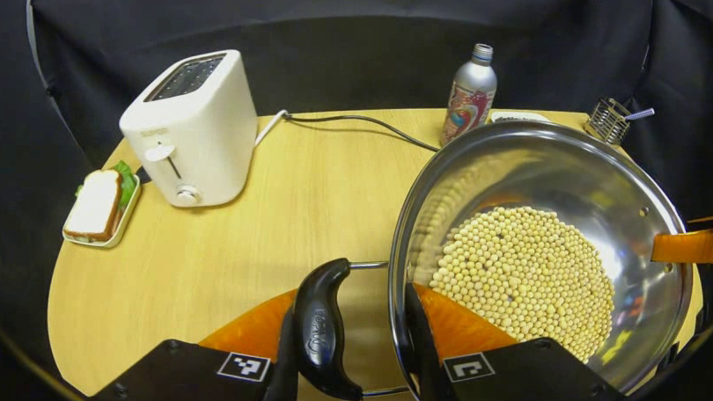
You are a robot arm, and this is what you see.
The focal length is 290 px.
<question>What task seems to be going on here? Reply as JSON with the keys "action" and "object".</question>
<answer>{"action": "holding and tilting", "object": "metal pan"}</answer>
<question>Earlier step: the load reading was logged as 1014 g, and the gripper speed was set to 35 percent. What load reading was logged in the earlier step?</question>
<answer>The load reading logged was 1014 g.</answer>
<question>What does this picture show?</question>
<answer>A gripper holds a metal pan of small, round, pale yellow beans tilted over a wooden table that also has a white toaster, a sandwich, a bottle and a few small items on it.</answer>
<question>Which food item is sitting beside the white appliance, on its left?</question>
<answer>A sandwich in a small dish</answer>
<question>Tell me the distance from the viewpoint to the white two-slot toaster near 189,129.</question>
<answer>Somewhere near 237 millimetres.</answer>
<question>Measure the white two-slot toaster near 189,129 to the spot at pixel 600,196, straight line.</question>
<answer>approx 397 millimetres</answer>
<question>i need the depth for the spot at pixel 600,196</question>
<answer>I'd say 182 millimetres.</answer>
